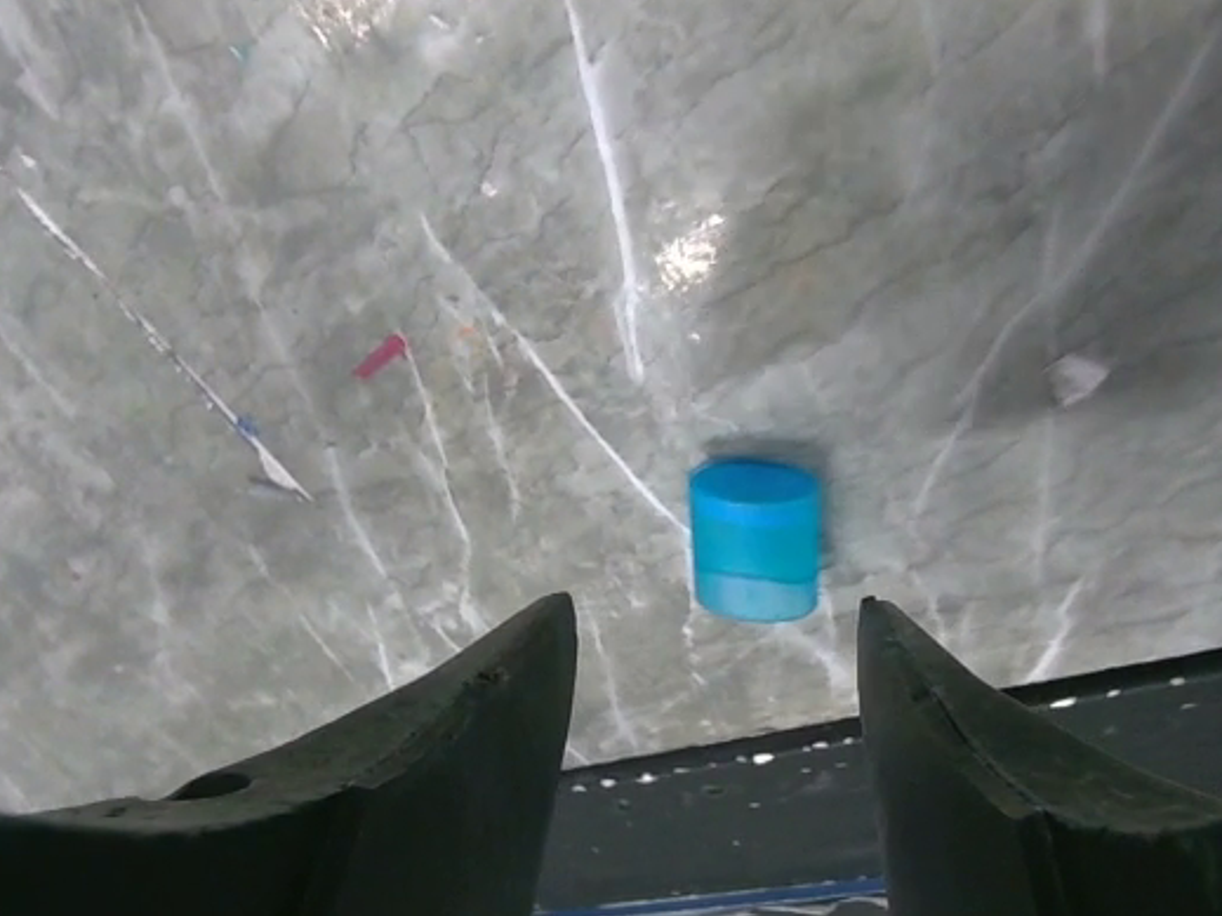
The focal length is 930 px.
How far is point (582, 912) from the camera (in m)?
0.318
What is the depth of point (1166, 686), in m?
0.201
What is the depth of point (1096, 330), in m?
0.156
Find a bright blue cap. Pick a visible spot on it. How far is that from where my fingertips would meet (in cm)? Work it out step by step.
Where the fingertips would meet: at (712, 627), depth: about 14.9 cm
Bright blue cap: at (756, 538), depth: about 18.2 cm
Forward = object depth - fingertip depth = 18.2 - 14.9 = 3.3 cm
Right of the fingertips: about 0.8 cm
Down from the fingertips: about -1.3 cm
Straight-line distance = sqrt(forward^2 + right^2 + down^2) = sqrt(3.3^2 + 0.8^2 + (-1.3)^2) = 3.6 cm
